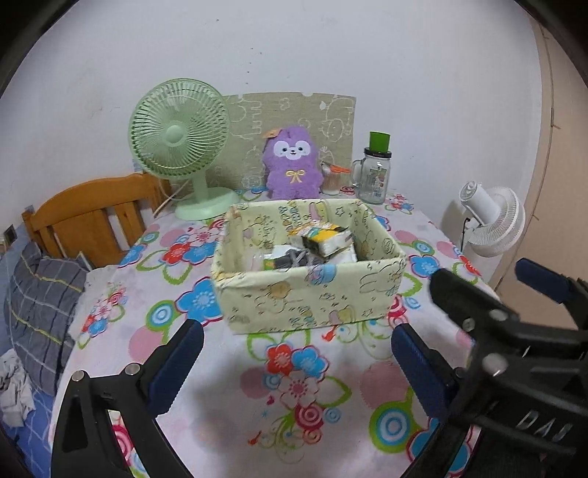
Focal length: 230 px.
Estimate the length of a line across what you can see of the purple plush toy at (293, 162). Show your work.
Physical size ≈ 12.9 cm
Opposite edges: (266, 167), (317, 159)
Size in pixels = √((317 - 266)² + (167 - 159)²) = 52 px
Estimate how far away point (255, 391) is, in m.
0.20
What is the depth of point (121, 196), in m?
0.56
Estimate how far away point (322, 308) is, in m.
0.24
